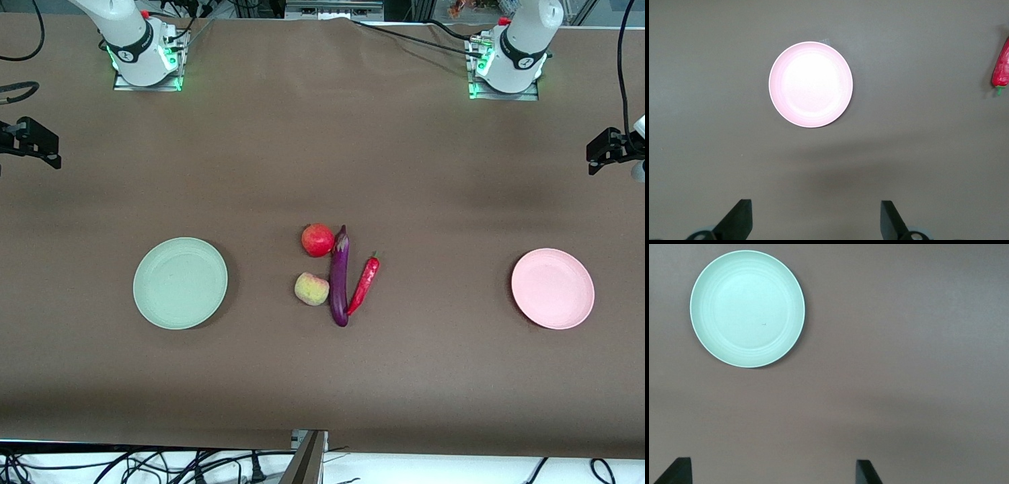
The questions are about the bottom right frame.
**Question:** How broad is the green plate at <748, 309>, in mm?
**Answer:** approximately 230mm

